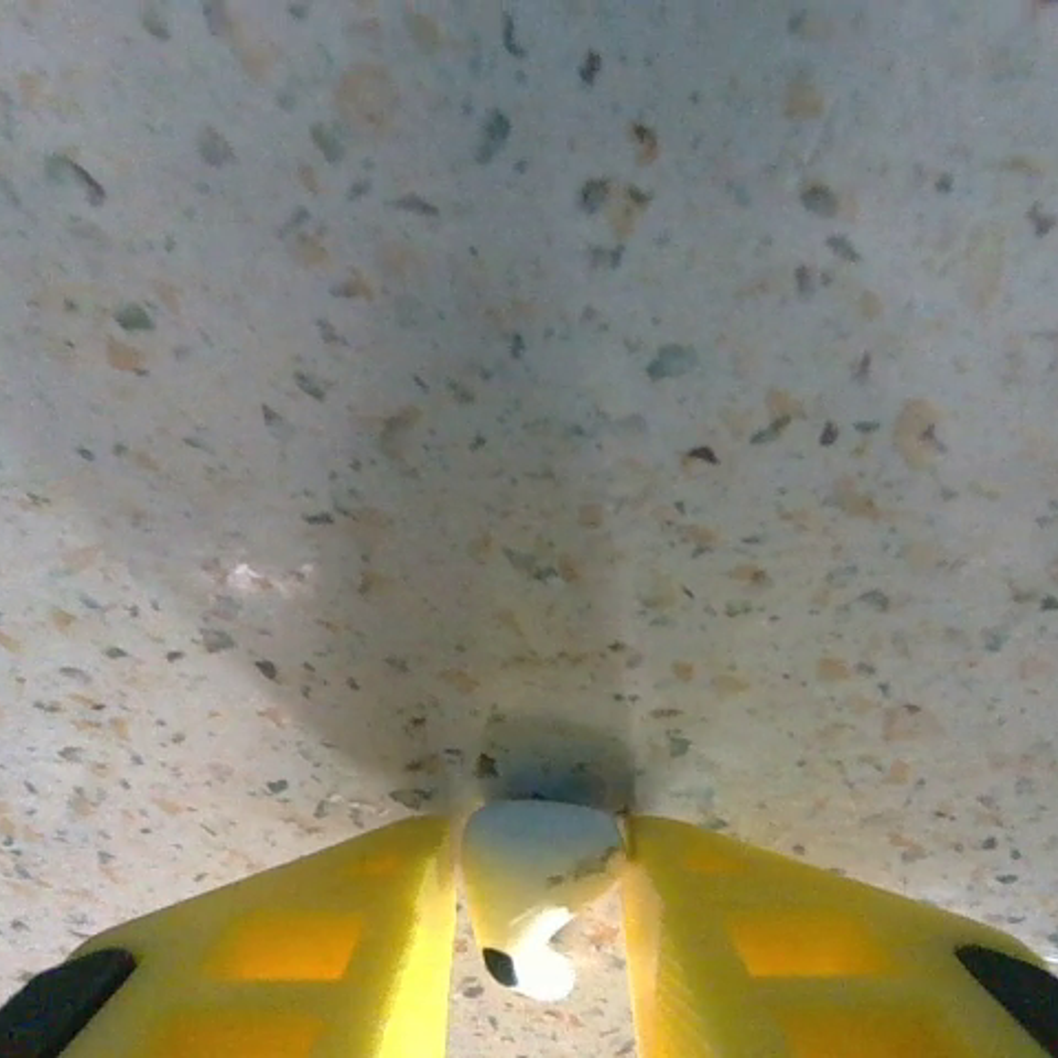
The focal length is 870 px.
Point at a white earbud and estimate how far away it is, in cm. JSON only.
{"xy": [532, 867], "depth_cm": 8.3}
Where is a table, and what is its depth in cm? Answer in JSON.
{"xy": [521, 331], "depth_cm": 6.6}
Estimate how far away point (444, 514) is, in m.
0.07
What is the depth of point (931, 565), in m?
0.07
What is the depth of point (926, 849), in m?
0.09
